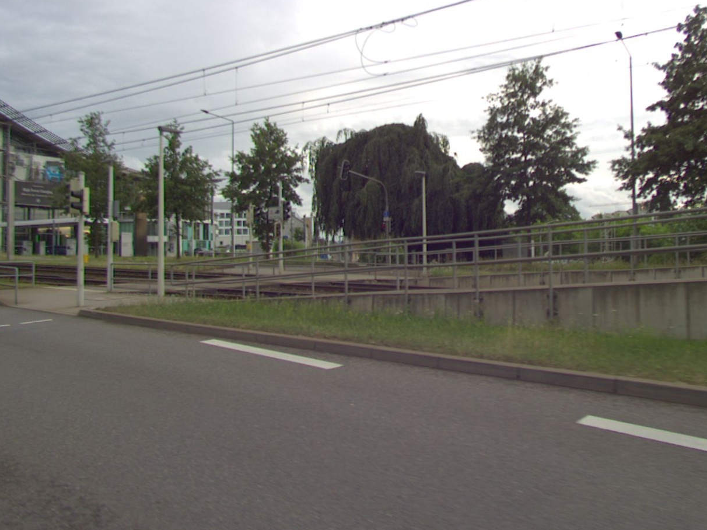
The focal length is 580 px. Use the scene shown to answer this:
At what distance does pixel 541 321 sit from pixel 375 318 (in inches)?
103

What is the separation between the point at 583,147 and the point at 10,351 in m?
28.9

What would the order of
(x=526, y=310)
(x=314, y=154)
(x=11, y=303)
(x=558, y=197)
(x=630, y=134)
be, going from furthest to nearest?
(x=314, y=154) → (x=558, y=197) → (x=630, y=134) → (x=11, y=303) → (x=526, y=310)

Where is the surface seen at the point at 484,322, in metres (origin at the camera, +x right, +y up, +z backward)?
(1.96, -0.83, -8.57)

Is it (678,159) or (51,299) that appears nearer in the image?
(51,299)

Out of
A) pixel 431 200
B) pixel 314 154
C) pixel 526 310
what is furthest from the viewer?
pixel 314 154

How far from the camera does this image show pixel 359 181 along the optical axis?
40461 mm

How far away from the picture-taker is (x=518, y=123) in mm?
30267

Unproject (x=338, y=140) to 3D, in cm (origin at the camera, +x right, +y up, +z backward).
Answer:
(-101, 883, -4216)

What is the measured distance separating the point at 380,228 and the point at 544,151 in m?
11.5

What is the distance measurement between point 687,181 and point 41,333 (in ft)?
88.9

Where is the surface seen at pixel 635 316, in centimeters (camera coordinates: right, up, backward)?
(373, -67, -740)

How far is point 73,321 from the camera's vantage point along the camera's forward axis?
469 inches

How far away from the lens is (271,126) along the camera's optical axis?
44.9 metres

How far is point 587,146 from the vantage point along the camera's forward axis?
99.0 feet

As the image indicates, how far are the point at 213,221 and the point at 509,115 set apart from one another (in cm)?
4076

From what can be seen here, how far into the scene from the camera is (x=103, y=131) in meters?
56.0

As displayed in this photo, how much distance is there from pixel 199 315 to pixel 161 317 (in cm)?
70

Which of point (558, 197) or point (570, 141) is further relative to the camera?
point (558, 197)

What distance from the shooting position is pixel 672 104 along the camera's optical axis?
25.7 meters

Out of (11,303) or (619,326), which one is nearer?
(619,326)

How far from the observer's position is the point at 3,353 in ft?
28.8

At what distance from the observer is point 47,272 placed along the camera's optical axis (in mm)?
31535
